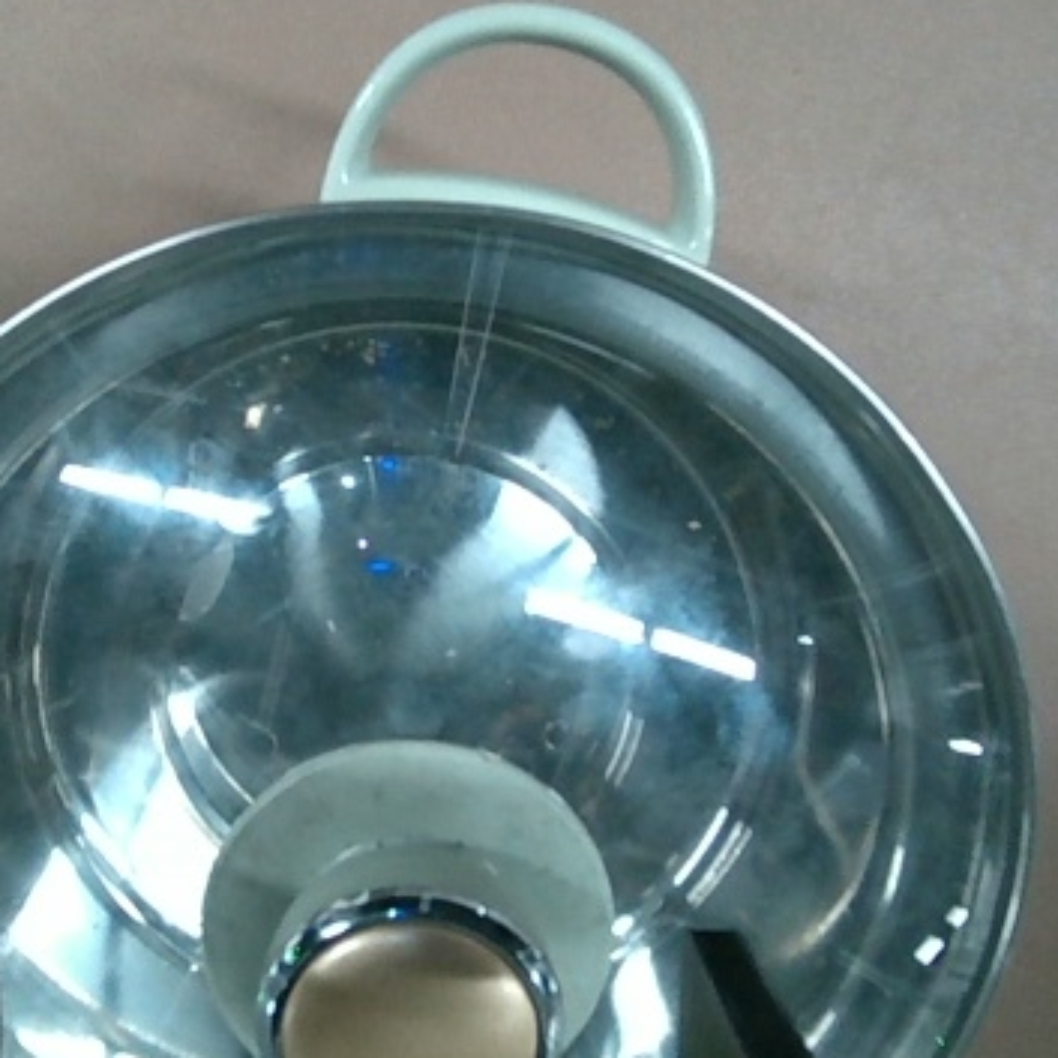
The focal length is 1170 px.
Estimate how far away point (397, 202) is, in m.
0.19
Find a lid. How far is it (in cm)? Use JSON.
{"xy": [268, 490], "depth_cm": 26.1}
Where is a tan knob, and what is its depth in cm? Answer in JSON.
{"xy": [409, 1023], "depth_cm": 15.6}
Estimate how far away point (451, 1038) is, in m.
0.16
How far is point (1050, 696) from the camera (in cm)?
35.9
